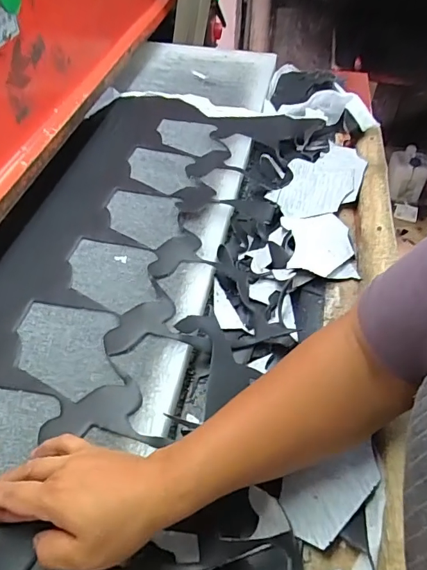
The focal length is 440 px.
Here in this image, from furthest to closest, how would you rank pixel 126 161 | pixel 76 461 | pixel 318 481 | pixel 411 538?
pixel 126 161 > pixel 318 481 > pixel 76 461 > pixel 411 538

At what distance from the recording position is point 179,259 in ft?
1.85

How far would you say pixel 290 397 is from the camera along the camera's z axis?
35.7 centimetres

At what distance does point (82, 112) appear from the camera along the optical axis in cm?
68.1

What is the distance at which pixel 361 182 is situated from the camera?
0.66 meters

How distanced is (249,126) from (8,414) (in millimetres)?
611

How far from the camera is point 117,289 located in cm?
52.8

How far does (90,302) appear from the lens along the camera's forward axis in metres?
0.51

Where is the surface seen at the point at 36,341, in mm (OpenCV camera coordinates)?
(-193, 61, 476)

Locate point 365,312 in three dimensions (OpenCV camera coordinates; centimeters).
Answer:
(12.1, 2.2, 34.9)

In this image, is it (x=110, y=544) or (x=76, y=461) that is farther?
(x=76, y=461)

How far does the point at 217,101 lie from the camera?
2.741 feet

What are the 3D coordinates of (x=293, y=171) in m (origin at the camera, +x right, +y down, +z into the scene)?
(0.125, -0.175, 0.676)

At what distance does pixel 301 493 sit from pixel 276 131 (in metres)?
0.60

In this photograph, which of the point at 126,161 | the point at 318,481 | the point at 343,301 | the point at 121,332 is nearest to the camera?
the point at 318,481

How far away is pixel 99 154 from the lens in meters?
0.71

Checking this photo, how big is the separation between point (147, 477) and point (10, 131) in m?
0.46

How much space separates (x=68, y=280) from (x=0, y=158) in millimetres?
182

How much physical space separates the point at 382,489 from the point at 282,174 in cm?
50.6

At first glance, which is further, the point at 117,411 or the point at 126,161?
the point at 126,161

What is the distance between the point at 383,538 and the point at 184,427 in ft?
0.63

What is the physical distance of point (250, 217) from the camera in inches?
25.19

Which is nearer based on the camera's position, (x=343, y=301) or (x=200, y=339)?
(x=200, y=339)
